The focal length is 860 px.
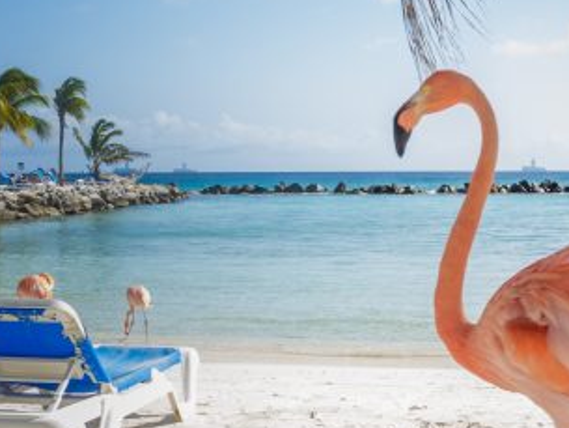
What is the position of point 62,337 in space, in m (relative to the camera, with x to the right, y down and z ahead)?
(-1.25, 0.70, 4.78)

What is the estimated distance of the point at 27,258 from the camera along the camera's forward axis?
2148 centimetres

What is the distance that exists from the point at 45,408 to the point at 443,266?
384 centimetres

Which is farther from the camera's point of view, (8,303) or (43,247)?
(43,247)

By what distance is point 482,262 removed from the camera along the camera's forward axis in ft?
67.2

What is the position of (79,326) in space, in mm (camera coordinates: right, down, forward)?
(-1128, 615, 4657)

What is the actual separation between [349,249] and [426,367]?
1533cm

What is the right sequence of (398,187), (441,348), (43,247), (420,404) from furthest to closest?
(398,187) → (43,247) → (441,348) → (420,404)

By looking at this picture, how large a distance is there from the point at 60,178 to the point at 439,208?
23.1 metres

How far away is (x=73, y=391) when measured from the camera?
5.24m

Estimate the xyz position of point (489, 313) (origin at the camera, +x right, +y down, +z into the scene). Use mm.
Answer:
(495, 240, 2103)

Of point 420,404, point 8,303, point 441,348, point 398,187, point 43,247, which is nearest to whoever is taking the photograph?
point 8,303

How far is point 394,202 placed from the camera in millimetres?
60179

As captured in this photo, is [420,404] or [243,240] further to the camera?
[243,240]

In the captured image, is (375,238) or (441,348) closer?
(441,348)

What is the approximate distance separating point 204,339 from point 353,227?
78.5 ft

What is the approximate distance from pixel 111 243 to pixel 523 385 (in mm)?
24725

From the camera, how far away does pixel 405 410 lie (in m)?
6.28

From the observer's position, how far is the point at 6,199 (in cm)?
3870

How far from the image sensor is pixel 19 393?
5.39 metres

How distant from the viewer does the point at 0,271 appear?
736 inches

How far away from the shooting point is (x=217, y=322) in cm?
1195

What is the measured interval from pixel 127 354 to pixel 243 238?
22.7 metres
